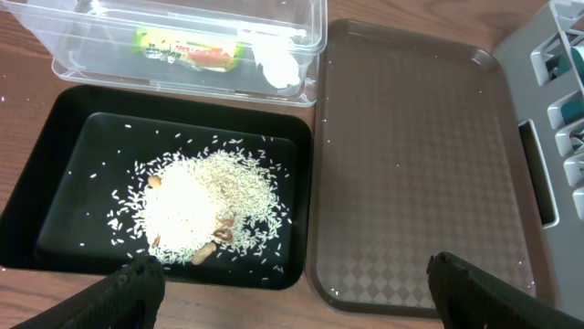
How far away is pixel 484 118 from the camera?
43.9 cm

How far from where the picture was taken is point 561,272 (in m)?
0.342

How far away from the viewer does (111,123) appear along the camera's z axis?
0.342 meters

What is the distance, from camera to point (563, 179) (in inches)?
14.07

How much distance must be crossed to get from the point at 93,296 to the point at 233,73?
0.325 m

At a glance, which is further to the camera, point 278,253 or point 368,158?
point 368,158

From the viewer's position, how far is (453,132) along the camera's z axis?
419 mm

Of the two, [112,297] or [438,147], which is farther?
[438,147]

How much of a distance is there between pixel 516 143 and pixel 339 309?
345 millimetres

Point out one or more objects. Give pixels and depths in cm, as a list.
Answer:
- rice [219,239]: 31.2 cm

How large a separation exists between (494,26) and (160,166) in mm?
601

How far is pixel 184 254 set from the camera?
30.2 cm

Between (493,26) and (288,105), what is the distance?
0.427 m

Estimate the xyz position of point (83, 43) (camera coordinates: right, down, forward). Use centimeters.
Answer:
(-22.5, -13.0, 31.3)

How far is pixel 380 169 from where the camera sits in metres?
0.377

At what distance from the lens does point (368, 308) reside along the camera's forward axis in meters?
0.313

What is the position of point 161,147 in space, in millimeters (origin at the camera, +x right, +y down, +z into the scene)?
(-153, -20, 340)

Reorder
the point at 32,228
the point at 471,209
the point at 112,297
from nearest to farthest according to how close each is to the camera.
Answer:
the point at 112,297 → the point at 32,228 → the point at 471,209
